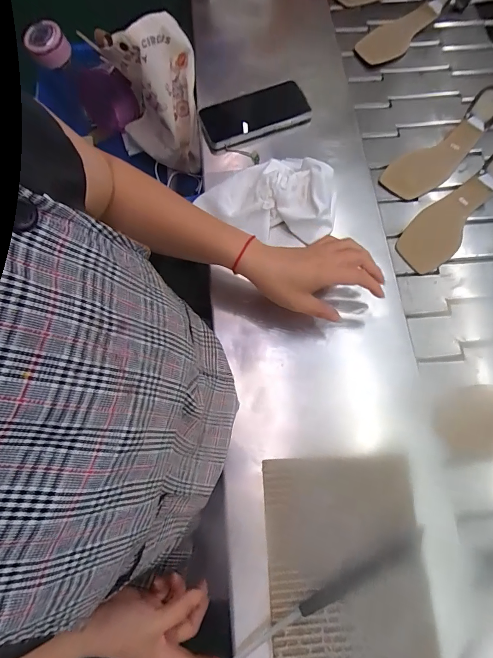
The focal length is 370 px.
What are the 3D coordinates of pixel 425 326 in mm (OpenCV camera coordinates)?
(251, -4, 512)

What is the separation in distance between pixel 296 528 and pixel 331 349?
0.205 metres

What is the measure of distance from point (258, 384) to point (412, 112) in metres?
0.563

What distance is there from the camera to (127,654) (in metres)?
0.337

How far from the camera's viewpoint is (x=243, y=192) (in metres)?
0.499

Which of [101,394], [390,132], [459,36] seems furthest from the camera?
[459,36]

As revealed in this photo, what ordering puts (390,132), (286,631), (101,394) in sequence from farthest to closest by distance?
(390,132)
(286,631)
(101,394)

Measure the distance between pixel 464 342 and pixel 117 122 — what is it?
2.520ft

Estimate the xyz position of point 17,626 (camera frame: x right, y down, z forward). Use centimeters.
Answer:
(-12.3, 15.9, 19.6)

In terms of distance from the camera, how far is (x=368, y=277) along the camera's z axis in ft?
1.332

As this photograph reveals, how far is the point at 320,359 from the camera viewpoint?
0.454 m

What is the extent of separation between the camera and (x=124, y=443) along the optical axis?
0.234 meters

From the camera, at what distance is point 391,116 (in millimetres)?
644

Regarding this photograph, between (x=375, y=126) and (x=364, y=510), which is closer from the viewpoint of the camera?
(x=364, y=510)

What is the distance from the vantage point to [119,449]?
0.756 feet

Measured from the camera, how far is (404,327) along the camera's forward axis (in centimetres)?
47.3

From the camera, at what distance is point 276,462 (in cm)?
40.9

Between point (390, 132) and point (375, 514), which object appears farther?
point (390, 132)

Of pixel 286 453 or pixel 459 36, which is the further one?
pixel 459 36

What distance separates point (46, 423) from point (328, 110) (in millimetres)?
607

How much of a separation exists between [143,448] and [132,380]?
0.170 feet

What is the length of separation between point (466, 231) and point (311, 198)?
0.262m

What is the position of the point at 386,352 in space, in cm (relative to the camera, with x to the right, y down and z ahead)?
(17.6, 3.0, 45.9)
